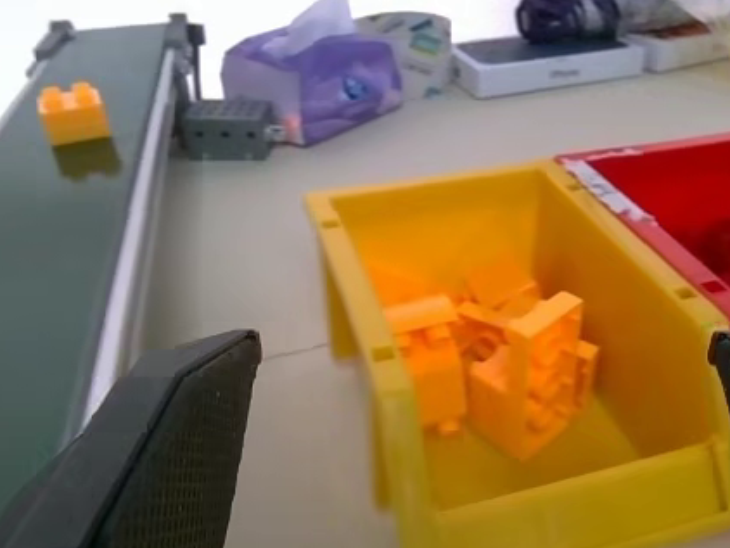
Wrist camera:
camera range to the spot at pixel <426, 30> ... 25.0 in
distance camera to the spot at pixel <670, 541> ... 8.2 in
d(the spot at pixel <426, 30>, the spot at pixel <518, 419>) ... 18.4 in
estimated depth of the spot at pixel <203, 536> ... 3.1 in
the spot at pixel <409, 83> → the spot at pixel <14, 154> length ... 13.6 in
